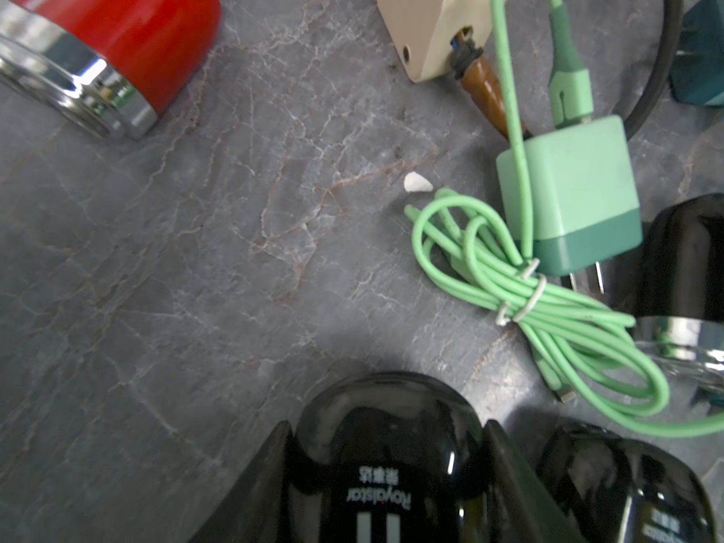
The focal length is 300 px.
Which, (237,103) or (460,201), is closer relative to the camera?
(460,201)

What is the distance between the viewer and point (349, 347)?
11.0cm

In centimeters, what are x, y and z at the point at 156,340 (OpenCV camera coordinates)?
(-6.7, 2.1, 10.7)

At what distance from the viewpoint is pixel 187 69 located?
0.12 m

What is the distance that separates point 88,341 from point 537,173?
151mm

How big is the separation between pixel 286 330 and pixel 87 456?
0.07 metres

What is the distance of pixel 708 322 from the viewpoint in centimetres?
9.1

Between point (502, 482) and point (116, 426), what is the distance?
11.3 cm

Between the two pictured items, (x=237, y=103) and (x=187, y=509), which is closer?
(x=187, y=509)

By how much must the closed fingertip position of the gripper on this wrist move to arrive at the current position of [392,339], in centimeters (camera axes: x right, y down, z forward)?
(0.2, -2.6, 1.6)

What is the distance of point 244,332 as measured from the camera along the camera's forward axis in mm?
109

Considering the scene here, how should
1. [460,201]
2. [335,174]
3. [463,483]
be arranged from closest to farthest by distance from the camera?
1. [463,483]
2. [460,201]
3. [335,174]

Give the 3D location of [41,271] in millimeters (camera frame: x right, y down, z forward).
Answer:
(-102, 0, 108)

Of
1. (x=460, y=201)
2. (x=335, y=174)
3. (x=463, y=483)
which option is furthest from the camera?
(x=335, y=174)

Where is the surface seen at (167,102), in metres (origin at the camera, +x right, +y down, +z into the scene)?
(-0.069, -0.057, 0.115)

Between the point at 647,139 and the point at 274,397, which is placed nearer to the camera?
the point at 274,397

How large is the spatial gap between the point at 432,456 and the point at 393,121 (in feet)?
0.37

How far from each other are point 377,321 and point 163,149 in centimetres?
9.7

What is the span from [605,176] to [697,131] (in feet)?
0.33

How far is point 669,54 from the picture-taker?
0.12 m

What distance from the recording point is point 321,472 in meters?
0.07

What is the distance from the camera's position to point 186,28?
109 millimetres

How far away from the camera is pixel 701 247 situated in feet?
0.32

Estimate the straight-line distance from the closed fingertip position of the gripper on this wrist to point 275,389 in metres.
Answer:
0.04

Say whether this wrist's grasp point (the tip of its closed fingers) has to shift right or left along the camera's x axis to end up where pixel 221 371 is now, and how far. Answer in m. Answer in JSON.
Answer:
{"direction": "left", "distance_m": 0.056}

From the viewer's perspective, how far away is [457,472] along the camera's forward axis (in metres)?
0.07

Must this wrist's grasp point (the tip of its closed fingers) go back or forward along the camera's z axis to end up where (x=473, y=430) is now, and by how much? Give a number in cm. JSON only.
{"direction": "back", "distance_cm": 2.1}
